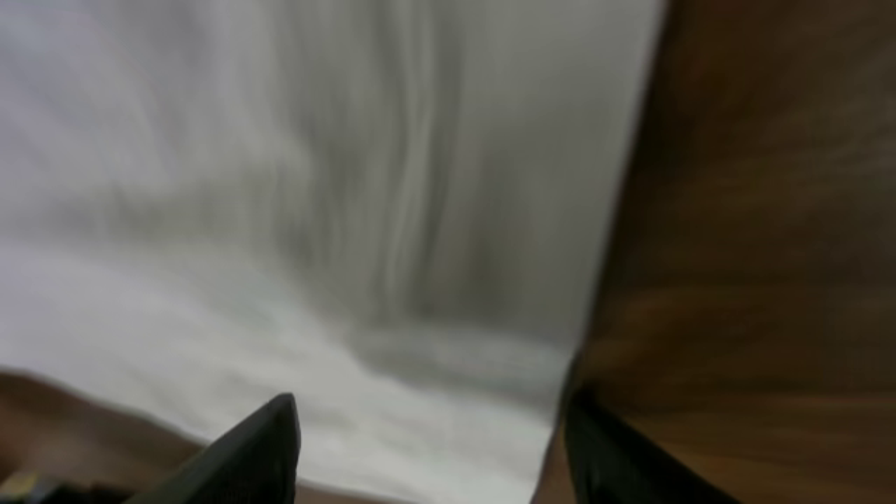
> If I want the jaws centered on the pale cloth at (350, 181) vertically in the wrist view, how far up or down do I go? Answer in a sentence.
Measured in the wrist cam image, the pale cloth at (350, 181)'s vertical distance from the end effector's aim line is 50 millimeters up.
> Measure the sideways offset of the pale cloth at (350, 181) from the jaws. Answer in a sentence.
I need to move sideways to line up with the pale cloth at (350, 181), and the move is 16 millimeters to the left.
